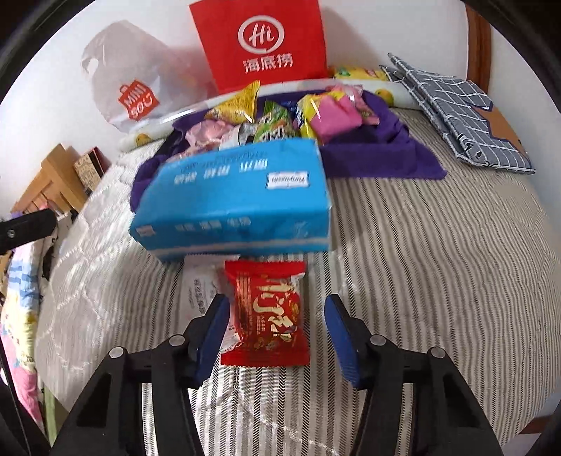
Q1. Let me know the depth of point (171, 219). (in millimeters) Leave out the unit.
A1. 137

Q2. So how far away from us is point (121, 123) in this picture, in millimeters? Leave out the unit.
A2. 349

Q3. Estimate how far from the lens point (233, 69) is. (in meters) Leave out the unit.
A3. 0.315

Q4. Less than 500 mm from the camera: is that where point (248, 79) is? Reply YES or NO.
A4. YES.

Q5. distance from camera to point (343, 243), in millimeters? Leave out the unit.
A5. 169

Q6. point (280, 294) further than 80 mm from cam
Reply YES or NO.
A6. YES.

